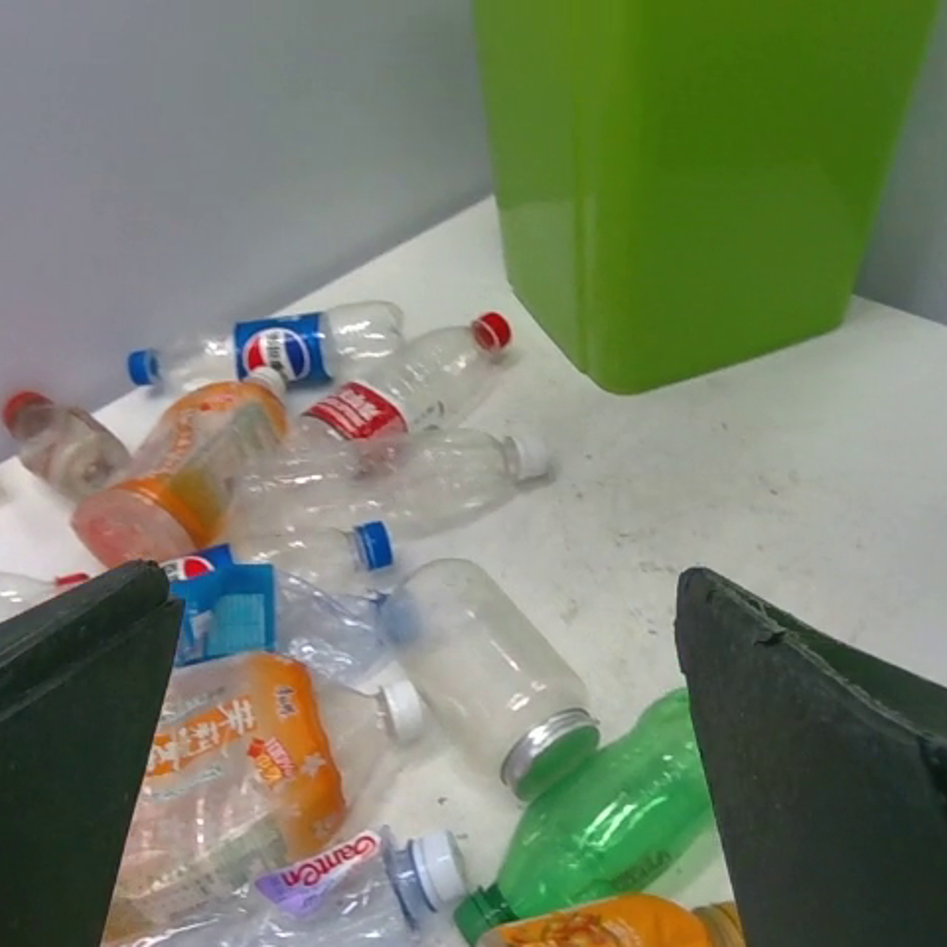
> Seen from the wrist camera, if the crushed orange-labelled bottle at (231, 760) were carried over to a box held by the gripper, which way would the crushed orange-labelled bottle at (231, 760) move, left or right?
right
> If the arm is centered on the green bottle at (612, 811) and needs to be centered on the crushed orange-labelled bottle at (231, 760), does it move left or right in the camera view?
left
